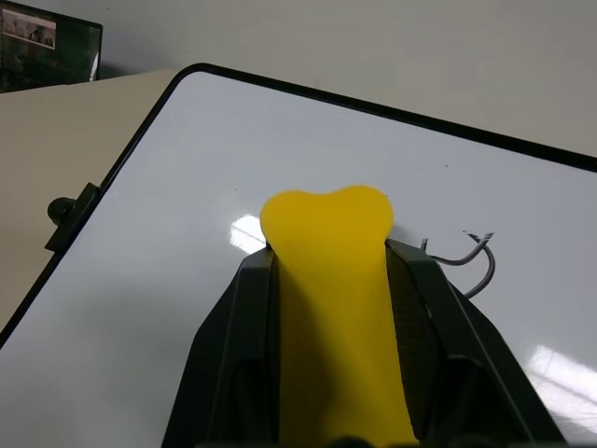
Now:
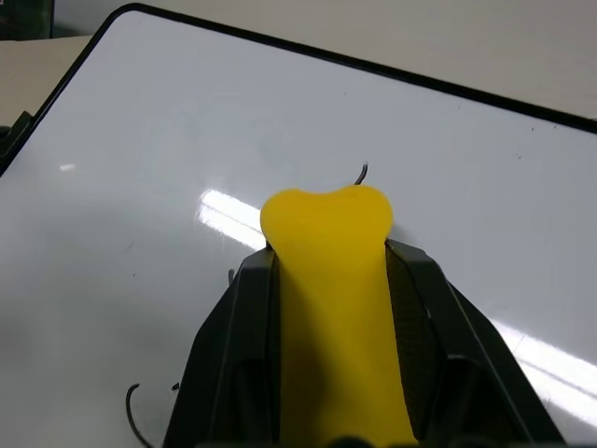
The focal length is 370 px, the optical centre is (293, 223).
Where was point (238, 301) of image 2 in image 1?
on the gripper
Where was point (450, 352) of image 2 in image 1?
on the gripper
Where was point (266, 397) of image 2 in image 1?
on the gripper
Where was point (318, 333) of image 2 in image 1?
moved
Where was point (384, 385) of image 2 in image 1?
moved
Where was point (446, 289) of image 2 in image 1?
on the gripper
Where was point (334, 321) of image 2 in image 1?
moved
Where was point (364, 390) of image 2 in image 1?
moved
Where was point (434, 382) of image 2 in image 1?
on the gripper
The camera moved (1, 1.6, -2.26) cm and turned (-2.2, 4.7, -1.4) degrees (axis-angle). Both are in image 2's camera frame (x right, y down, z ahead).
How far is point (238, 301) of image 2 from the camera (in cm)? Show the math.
Same point in image 1: it moves with the camera, so can't triangulate
Depth ~ 7.2 cm
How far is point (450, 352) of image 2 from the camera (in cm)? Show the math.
Same point in image 1: it moves with the camera, so can't triangulate
Depth ~ 6.2 cm
